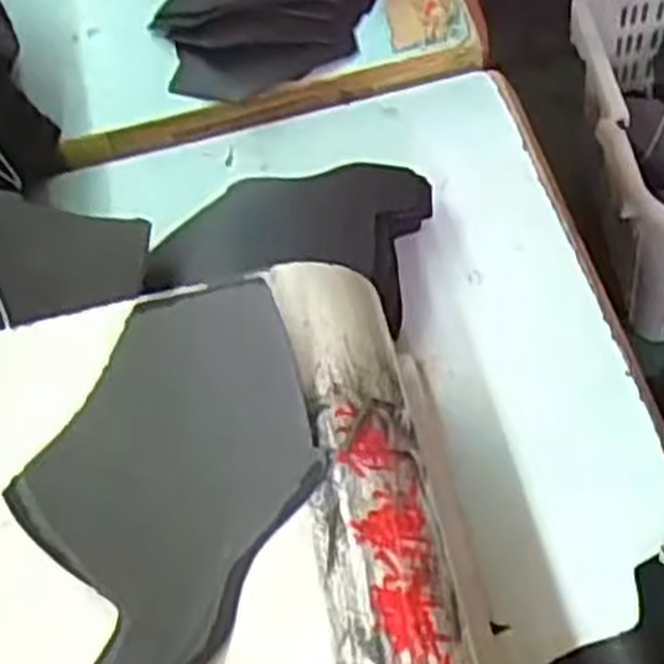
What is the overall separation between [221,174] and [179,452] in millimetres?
311

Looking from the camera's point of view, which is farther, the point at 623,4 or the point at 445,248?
the point at 623,4

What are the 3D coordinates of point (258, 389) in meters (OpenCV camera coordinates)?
(-0.029, 0.022, 0.384)

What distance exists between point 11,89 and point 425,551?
41.0 centimetres

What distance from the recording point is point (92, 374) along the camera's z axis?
1.333 feet

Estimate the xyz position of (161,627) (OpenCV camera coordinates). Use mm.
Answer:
(-59, 102, 345)

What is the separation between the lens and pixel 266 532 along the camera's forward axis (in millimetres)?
364

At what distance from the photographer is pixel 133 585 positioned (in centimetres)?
35.2

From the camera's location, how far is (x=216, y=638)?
348 millimetres

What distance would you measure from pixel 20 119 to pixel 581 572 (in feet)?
1.421

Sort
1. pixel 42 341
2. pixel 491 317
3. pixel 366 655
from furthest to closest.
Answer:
pixel 491 317, pixel 42 341, pixel 366 655

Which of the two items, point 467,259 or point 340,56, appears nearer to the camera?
point 467,259

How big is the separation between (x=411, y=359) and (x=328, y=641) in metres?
0.228

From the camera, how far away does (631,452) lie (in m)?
0.509

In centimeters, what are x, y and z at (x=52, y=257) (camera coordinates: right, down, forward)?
(-14.9, -4.1, 52.7)

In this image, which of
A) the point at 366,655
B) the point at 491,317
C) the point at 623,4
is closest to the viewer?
the point at 366,655

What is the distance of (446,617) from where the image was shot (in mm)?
354

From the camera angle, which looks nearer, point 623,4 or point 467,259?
point 467,259

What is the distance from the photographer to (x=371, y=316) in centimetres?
42.9

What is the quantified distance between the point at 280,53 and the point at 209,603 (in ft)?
1.402

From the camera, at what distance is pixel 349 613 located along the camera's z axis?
34.6 cm

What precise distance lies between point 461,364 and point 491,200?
0.378 feet

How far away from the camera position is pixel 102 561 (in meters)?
0.355
